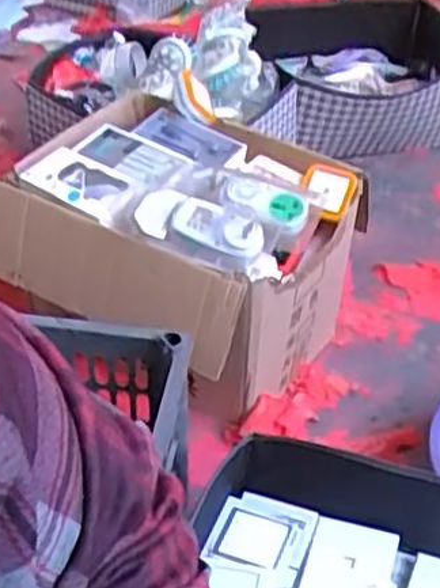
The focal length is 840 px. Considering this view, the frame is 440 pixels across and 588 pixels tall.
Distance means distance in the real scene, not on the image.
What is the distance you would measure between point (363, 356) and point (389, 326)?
0.213 feet

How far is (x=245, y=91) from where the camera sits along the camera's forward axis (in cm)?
159.3

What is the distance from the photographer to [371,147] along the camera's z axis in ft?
5.616

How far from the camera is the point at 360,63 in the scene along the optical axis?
1.897 meters

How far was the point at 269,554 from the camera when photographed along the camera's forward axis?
83.1cm

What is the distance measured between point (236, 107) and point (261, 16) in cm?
43.8

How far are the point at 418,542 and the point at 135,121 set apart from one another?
0.730 metres

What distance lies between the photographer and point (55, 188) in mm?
1066

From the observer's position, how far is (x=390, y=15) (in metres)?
1.793

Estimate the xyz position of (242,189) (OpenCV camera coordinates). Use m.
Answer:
(0.027, -0.128, 1.046)

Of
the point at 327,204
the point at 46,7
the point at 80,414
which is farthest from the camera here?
the point at 46,7

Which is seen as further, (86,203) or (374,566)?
(86,203)

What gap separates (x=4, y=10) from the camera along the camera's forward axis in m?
2.456

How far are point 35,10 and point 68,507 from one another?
233.7 centimetres

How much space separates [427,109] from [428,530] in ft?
3.200

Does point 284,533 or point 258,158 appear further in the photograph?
point 258,158

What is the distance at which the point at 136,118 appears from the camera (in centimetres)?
125.8

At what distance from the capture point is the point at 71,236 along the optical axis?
1.063m

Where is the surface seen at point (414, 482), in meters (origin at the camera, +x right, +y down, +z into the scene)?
(0.193, 0.187, 0.824)

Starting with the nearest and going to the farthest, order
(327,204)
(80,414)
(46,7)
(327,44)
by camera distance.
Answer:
(80,414), (327,204), (327,44), (46,7)

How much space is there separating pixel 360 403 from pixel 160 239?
0.387m

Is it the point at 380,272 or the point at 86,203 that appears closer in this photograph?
the point at 86,203

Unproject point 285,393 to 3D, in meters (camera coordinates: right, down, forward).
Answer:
(0.091, 0.137, 1.149)
